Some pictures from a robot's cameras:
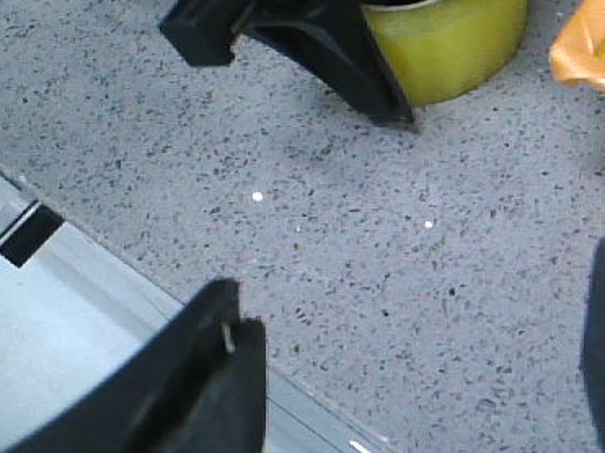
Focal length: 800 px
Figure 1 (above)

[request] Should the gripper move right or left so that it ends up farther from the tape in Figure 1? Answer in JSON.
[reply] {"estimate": "left"}
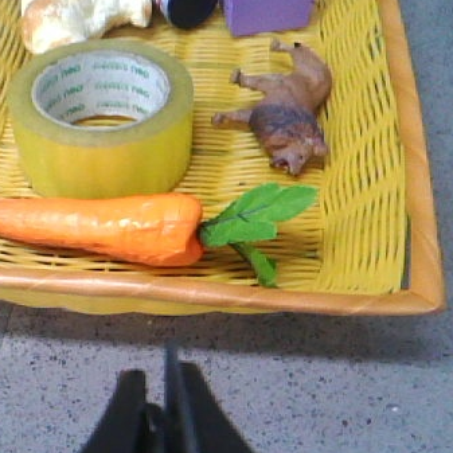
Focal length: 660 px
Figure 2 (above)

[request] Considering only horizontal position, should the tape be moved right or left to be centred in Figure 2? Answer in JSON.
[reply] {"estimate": "right"}
